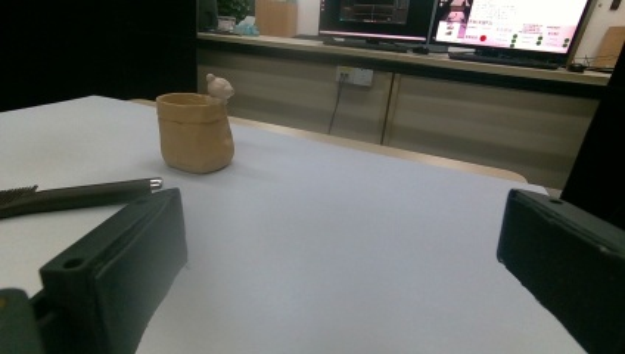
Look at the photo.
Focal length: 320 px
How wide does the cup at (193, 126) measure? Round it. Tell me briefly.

For the cup at (193, 126), the width is 8 centimeters.

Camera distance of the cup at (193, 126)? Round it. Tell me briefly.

The estimated depth of the cup at (193, 126) from the camera is 34 centimeters.

